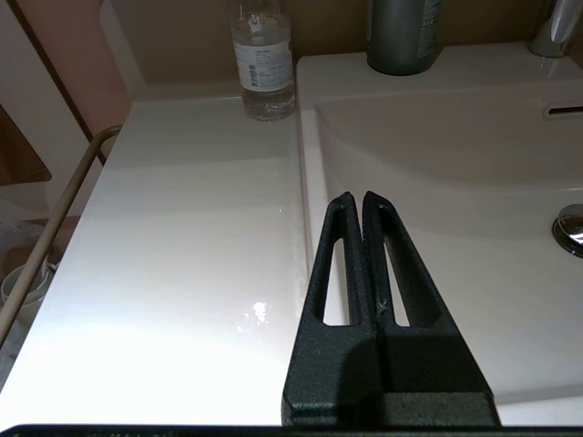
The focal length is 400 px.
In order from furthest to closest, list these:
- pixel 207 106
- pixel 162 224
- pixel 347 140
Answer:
pixel 207 106 > pixel 347 140 > pixel 162 224

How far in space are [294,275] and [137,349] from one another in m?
0.128

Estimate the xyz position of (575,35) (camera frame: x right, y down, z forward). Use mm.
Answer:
(328, -212, 424)

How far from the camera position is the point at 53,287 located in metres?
0.334

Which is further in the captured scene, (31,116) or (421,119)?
(31,116)

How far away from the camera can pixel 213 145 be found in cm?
45.8

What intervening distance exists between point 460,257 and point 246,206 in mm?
225

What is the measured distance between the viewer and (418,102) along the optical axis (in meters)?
0.412

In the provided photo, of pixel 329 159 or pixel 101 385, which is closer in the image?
pixel 101 385

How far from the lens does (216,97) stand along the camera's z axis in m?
0.527

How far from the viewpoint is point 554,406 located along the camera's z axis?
0.200 m

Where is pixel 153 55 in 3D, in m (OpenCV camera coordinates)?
(-0.165, -0.197, 0.488)

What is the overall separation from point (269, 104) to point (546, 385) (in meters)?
0.398

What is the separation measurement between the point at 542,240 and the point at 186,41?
1.533 feet

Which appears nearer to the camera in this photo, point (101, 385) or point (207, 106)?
point (101, 385)

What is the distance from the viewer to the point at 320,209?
11.46 inches

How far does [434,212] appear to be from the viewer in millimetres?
431

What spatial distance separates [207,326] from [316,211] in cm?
11.9

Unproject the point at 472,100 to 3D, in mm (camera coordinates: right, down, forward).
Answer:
(197, -129, 411)

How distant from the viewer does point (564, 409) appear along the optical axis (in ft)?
0.648

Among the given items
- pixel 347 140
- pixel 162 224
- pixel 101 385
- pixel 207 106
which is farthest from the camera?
pixel 207 106

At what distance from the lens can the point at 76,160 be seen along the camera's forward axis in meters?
0.608

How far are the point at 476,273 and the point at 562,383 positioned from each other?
0.120m
